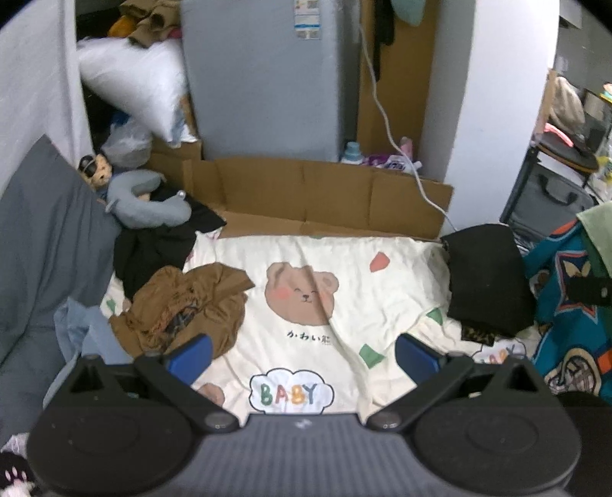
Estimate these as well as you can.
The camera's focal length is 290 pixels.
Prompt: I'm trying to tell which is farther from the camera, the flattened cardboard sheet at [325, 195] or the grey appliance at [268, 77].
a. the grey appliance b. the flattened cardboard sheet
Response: b

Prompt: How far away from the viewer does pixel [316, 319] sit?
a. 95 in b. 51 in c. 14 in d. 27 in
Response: d

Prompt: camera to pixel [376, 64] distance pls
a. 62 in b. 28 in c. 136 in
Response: b

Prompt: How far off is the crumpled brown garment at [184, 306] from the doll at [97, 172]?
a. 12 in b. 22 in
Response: b

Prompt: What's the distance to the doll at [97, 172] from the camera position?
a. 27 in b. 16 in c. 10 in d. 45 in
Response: a

